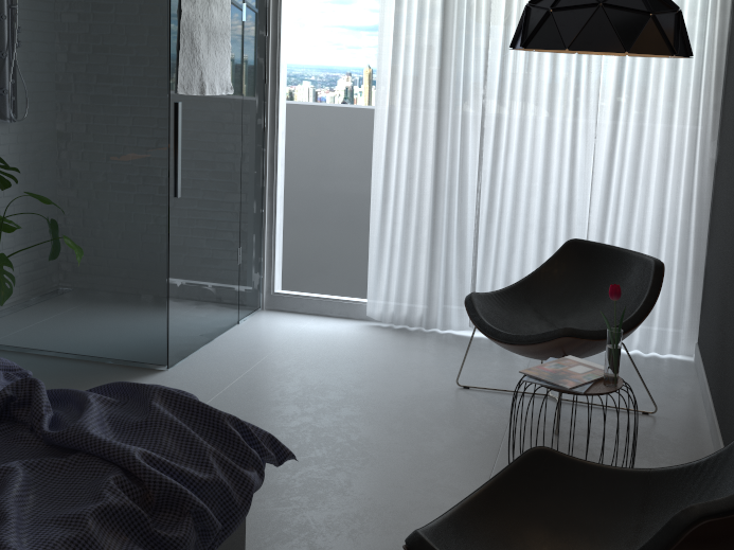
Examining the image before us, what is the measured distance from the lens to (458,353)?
497cm

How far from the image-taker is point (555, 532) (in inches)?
97.5

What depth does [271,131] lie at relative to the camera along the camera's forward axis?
5440 millimetres

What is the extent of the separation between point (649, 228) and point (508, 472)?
2.73 meters

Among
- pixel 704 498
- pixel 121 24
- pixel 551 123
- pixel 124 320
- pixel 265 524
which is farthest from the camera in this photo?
pixel 551 123

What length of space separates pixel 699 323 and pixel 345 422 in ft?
6.98

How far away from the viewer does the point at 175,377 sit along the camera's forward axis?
4465 mm

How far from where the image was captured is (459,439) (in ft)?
12.6

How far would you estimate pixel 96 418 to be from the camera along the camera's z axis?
7.63ft

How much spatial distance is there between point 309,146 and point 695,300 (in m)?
2.33

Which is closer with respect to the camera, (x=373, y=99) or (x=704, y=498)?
(x=704, y=498)

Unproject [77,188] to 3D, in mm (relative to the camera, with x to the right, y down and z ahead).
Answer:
(-1363, -413, 4491)

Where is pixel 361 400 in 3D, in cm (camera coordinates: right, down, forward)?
(-2, 56, 426)

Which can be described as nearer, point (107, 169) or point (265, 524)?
point (265, 524)

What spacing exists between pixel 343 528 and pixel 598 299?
189 cm

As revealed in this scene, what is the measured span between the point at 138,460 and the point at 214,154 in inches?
113

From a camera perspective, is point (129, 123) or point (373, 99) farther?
point (373, 99)

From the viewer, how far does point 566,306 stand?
447cm

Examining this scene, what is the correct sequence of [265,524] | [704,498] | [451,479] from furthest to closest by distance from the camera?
1. [451,479]
2. [265,524]
3. [704,498]

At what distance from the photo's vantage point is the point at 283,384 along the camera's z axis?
443cm

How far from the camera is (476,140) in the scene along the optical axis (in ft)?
16.6

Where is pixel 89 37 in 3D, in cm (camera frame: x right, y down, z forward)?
(-127, -109, 432)

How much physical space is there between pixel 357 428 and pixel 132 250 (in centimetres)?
141
